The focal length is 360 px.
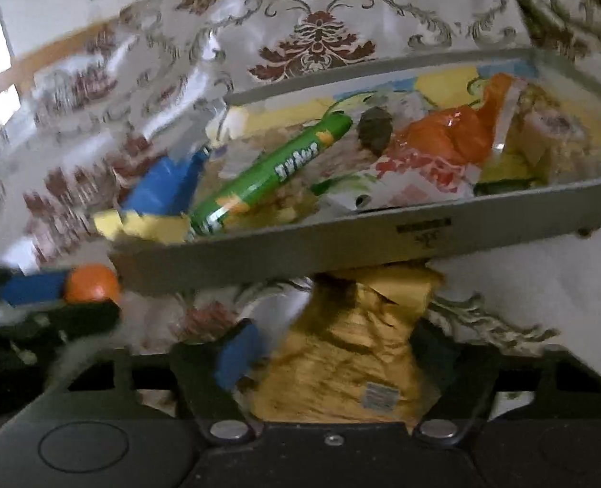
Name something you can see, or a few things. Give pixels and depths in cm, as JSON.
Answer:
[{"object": "tray", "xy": [331, 241], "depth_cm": 15.9}, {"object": "gold bag", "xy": [350, 351], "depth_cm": 13.0}]

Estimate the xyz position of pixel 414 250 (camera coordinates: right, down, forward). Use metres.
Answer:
(0.052, 0.003, 0.158)

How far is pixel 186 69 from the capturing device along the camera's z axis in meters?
0.42

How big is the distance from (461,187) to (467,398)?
97 mm

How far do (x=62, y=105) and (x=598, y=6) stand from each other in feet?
2.55

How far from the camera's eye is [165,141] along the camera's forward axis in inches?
12.96

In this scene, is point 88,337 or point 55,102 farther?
point 55,102

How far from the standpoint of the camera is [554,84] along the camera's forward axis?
25.6 cm

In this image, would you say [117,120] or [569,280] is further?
[117,120]

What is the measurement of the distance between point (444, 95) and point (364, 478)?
0.33 metres

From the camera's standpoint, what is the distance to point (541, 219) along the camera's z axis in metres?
0.14

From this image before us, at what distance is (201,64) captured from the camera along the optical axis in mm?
423

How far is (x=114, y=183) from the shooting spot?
28.2cm

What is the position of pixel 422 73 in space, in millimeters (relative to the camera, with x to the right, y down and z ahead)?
(124, -179, 328)

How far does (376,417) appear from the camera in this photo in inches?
4.54

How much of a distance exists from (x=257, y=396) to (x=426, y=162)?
0.12 metres

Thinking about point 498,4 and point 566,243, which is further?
point 498,4

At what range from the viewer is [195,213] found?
178mm
